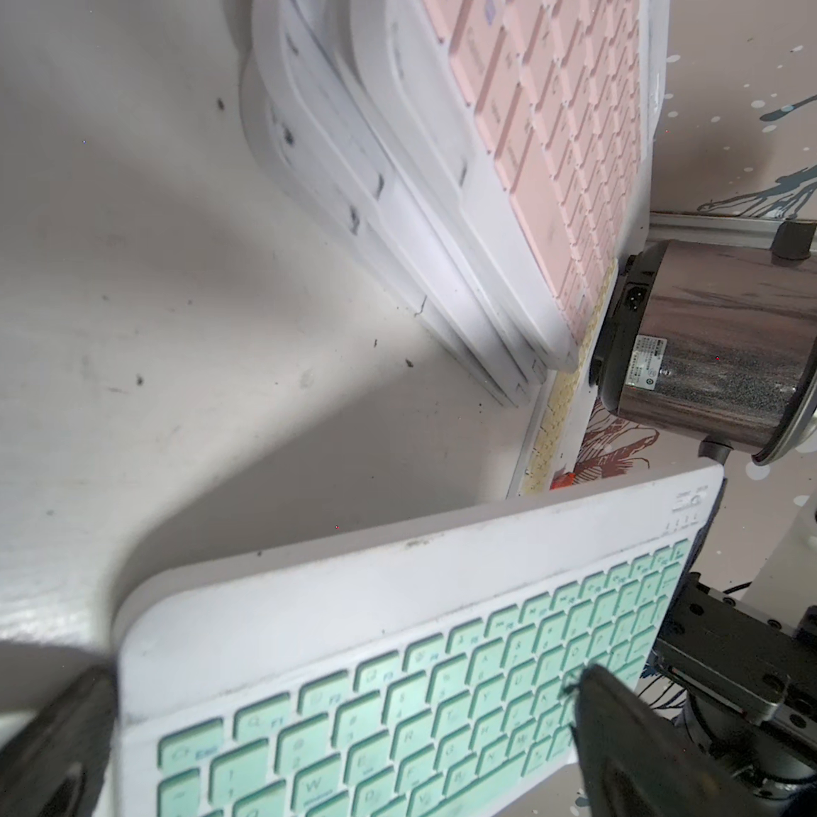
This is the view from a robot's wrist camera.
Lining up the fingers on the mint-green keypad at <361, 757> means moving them 5 mm to the right and 52 mm down.
